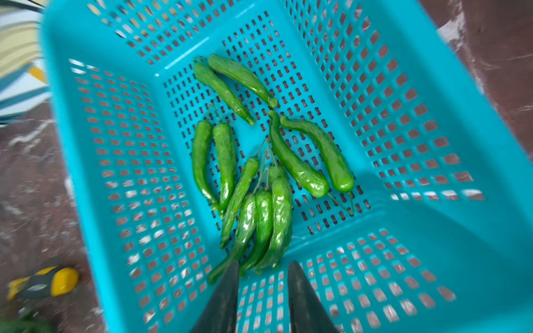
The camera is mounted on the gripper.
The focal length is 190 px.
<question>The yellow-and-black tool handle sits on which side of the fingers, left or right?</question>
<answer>Left, I think.</answer>
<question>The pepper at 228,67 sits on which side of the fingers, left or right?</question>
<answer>Left, I think.</answer>
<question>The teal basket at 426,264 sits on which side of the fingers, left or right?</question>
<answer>Right, I think.</answer>
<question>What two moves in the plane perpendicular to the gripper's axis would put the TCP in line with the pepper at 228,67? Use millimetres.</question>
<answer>The in-plane displacement from the gripper axis to the pepper at 228,67 amounts to 40 mm left and 84 mm up.</answer>
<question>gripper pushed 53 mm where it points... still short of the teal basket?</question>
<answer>no</answer>
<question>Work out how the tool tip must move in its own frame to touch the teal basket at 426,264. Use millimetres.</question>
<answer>Go 109 mm right, 24 mm down and 22 mm forward.</answer>
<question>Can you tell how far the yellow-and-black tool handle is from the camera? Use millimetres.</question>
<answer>About 259 mm.</answer>
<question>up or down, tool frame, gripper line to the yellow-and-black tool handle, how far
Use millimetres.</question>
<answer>164 mm down.</answer>
